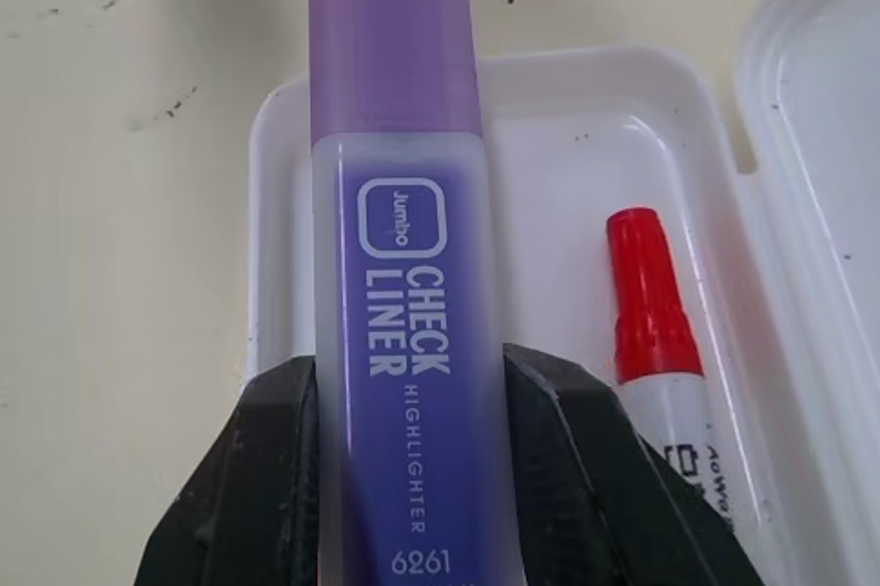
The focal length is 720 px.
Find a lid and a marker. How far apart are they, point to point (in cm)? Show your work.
Lid: at (391, 37), depth ≈ 10.3 cm
Marker: at (661, 390), depth ≈ 12.1 cm
Offset in the image plane ≈ 7.1 cm
Depth offset = 12.1 - 10.3 = 1.8 cm
Straight-line distance = sqrt(offset in the image plane^2 + depth offset^2) = sqrt(7.1^2 + 1.8^2) = 7.3 cm
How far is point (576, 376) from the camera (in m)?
0.081
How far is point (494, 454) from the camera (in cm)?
8.7
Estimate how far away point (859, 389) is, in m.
0.124
